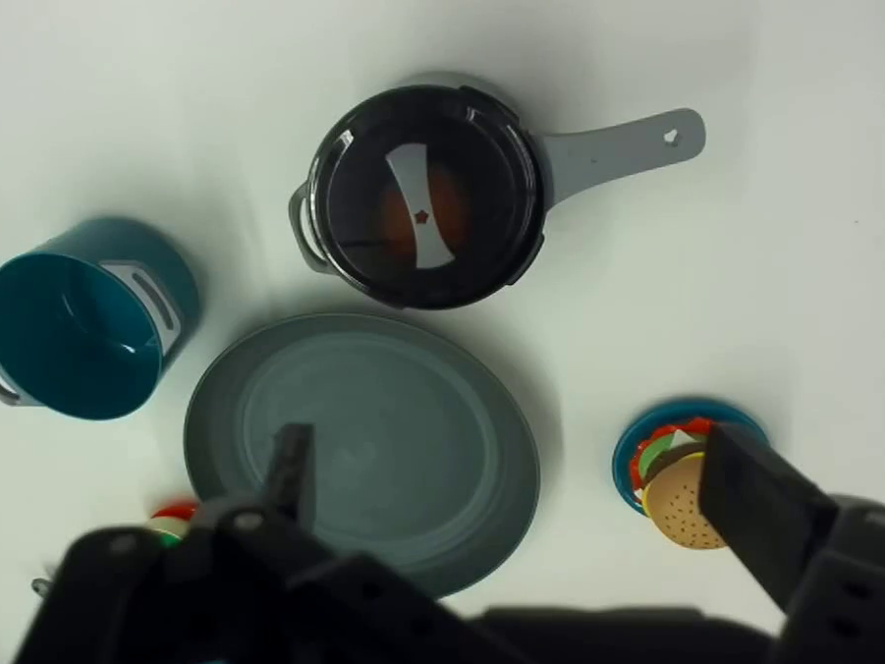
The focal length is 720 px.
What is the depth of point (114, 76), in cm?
43.6
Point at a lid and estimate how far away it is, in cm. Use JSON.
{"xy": [359, 186], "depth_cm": 34.5}
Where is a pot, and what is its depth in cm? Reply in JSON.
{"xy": [619, 155], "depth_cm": 33.6}
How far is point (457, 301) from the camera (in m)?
0.375
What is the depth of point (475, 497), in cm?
52.7
